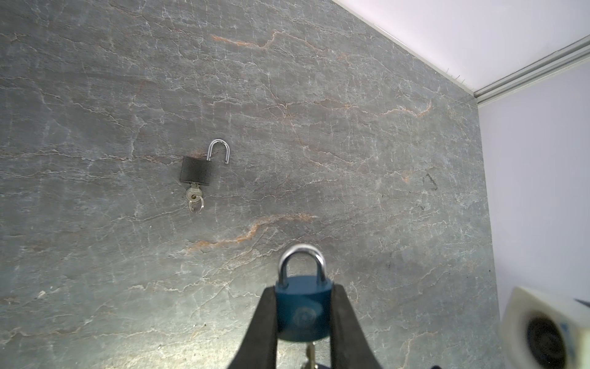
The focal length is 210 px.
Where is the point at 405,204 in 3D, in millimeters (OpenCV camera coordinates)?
(206, 41, 403)

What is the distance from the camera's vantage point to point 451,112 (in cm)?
53.8

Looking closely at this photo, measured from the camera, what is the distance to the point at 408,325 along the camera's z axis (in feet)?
1.167

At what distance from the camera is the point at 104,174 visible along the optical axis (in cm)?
21.8

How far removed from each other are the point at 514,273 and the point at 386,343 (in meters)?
0.397

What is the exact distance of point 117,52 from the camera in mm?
243

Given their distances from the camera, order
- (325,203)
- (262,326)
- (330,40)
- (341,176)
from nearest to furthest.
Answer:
(262,326), (325,203), (341,176), (330,40)

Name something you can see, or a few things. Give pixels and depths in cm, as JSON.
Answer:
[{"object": "blue lock", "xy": [303, 310], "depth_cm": 7.9}, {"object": "black lock", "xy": [194, 171], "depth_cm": 24.5}]

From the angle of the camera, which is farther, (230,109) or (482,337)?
(482,337)

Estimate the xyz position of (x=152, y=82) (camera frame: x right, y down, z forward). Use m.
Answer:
(-0.178, -0.113, 0.253)

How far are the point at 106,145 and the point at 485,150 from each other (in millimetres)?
812

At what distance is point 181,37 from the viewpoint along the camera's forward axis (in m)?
0.277

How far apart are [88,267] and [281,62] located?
0.341 m

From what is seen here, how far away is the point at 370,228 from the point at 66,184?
1.280 feet

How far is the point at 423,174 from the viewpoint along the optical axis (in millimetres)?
444

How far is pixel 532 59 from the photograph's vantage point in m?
0.530

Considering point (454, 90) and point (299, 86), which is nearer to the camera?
point (299, 86)

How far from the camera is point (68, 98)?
0.709ft
